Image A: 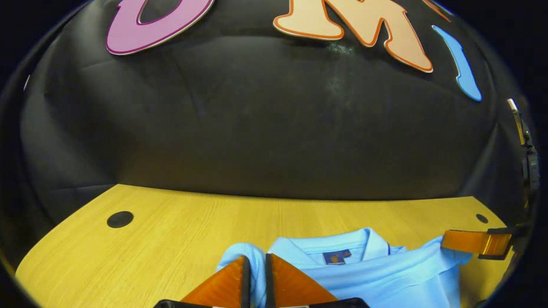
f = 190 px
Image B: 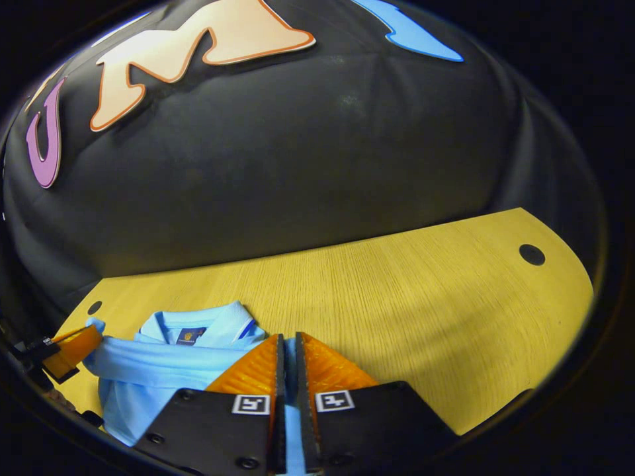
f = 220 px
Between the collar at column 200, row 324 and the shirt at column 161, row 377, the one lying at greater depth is the collar.
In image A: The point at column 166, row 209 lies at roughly 266 mm from the camera.
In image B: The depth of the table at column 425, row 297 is 208 mm.
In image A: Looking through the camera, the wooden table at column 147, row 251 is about 165 mm away.
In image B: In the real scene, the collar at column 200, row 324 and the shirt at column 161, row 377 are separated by 105 mm, point to point.
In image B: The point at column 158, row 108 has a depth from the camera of 167 mm.
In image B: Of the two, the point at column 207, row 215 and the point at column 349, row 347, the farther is the point at column 207, row 215.
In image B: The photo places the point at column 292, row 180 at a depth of 262 mm.
